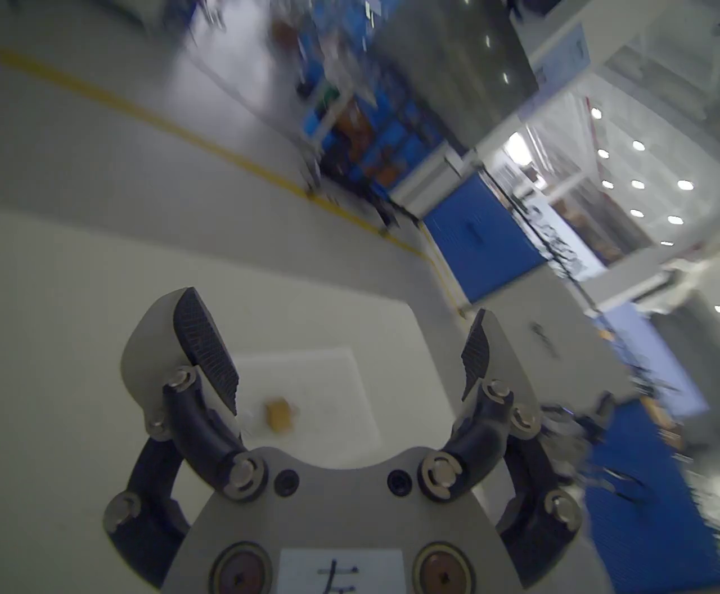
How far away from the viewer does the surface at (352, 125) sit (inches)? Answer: 104.6 inches
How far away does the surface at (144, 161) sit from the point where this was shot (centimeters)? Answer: 128.5 centimeters
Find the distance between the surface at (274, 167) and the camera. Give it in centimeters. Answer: 206.6 centimeters
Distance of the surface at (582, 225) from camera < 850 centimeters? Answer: yes
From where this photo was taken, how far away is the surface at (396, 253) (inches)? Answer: 110.9 inches
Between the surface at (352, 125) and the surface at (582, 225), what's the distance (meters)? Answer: 4.968 meters
